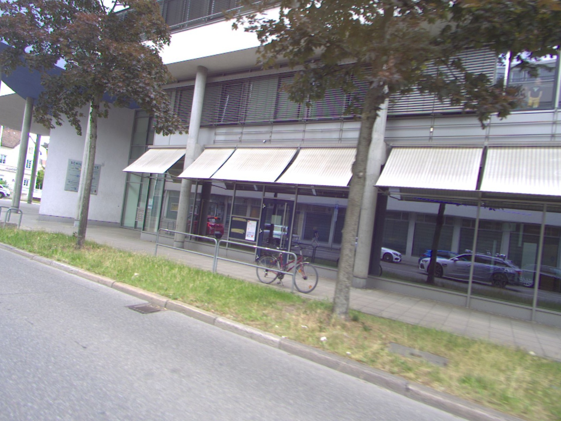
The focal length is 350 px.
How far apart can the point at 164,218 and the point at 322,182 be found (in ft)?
31.2

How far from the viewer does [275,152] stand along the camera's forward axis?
12.0 m

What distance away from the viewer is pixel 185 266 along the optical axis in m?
9.25

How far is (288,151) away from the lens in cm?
1178

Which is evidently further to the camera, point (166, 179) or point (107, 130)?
point (107, 130)

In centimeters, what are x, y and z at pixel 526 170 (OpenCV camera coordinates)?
(554, -86, 775)

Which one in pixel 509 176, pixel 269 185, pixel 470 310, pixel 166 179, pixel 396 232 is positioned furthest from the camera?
pixel 396 232

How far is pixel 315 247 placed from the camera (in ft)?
54.6

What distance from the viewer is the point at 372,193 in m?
9.64

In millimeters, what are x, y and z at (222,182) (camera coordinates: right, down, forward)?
(-2256, -1031, 13551)

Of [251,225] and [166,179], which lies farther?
[166,179]

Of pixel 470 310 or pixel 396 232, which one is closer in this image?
pixel 470 310

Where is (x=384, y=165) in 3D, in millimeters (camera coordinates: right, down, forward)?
(3118, -1290, 10321)

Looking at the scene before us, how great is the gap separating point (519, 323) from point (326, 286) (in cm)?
444

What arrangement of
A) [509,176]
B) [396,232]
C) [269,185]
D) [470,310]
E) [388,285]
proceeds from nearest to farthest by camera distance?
[509,176]
[470,310]
[388,285]
[269,185]
[396,232]

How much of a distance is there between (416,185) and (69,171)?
19.0 m

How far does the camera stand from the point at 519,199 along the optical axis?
8.38 meters

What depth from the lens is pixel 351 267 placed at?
5.52 meters

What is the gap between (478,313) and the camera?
8152 mm

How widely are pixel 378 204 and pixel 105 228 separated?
52.1ft

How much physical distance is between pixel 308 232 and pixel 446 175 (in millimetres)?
10859

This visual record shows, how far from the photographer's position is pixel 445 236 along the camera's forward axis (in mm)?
19903

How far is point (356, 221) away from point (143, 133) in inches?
804
